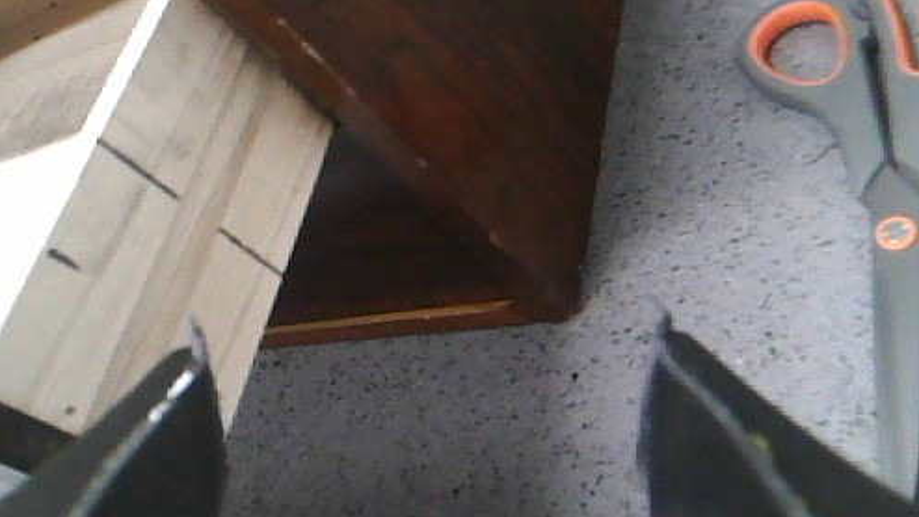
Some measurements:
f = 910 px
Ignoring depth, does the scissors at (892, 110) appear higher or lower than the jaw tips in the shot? Higher.
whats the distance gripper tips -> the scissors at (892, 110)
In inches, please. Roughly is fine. 9 in.
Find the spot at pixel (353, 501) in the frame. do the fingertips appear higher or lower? Higher.
